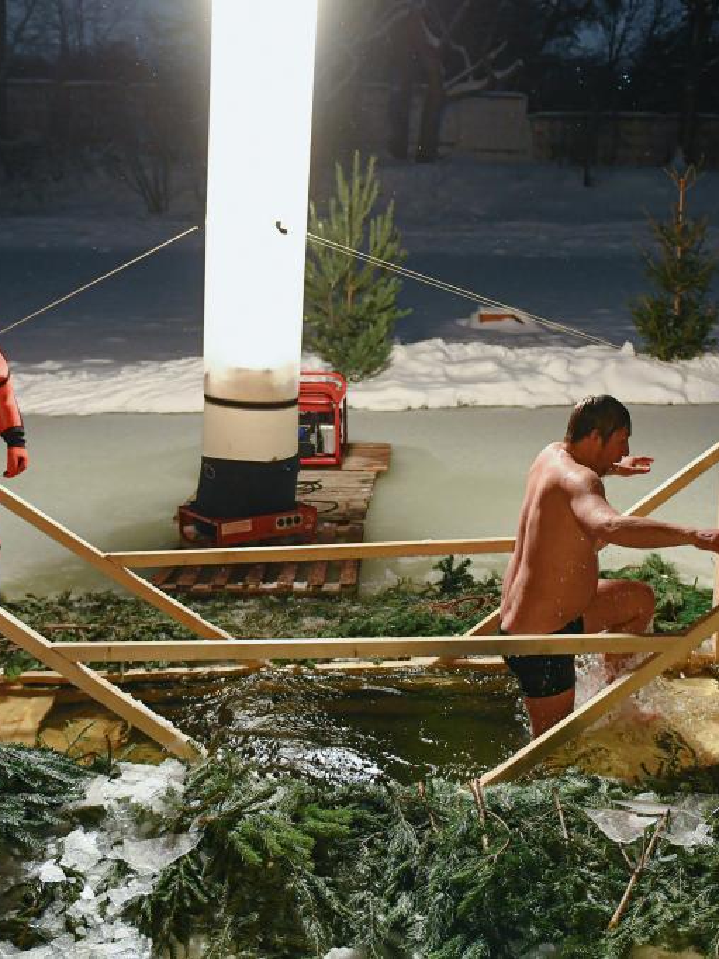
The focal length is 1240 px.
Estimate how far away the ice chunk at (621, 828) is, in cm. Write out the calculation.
Opposite edges: (584, 810), (655, 823)
Actual size ≈ 24.0 cm
Size in pixels = √((655 - 584)² + (823 - 810)²) = 72 px
Distance from the camera = focal length × actual size / size in pixels = 1240 × 24.0 / 72 = 413.3 cm
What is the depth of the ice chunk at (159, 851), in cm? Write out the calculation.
Opposite edges: (119, 853), (198, 842)
Actual size ≈ 25.5 cm
Size in pixels = √((198 - 119)² + (853 - 842)²) = 80 px
Distance from the camera = focal length × actual size / size in pixels = 1240 × 25.5 / 80 = 395.2 cm
